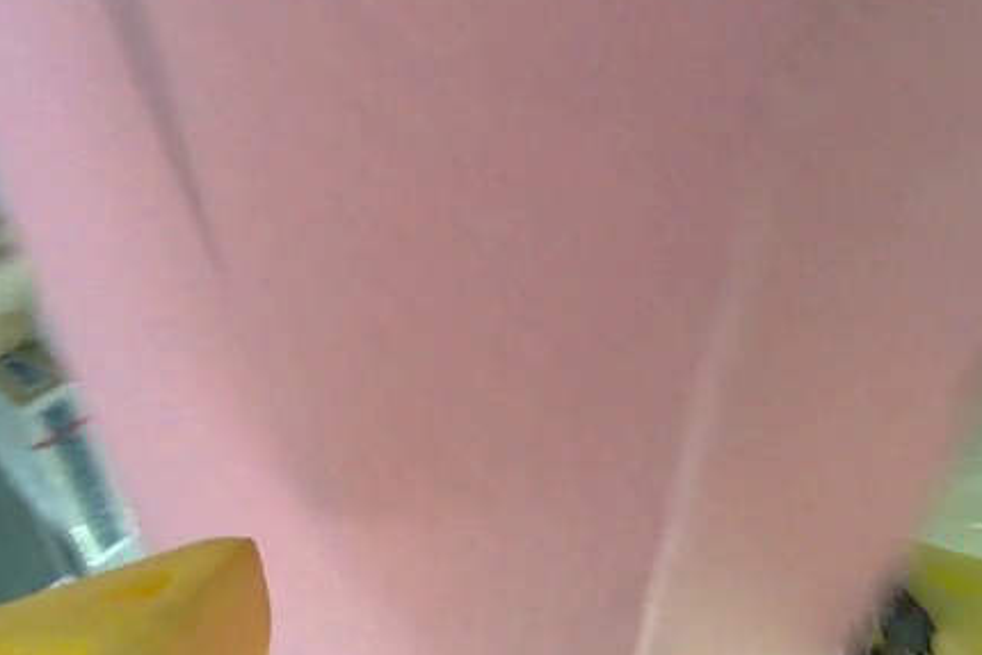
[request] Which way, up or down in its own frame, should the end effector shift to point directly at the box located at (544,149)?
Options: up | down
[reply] up
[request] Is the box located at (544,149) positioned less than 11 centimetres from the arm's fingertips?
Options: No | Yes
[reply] Yes
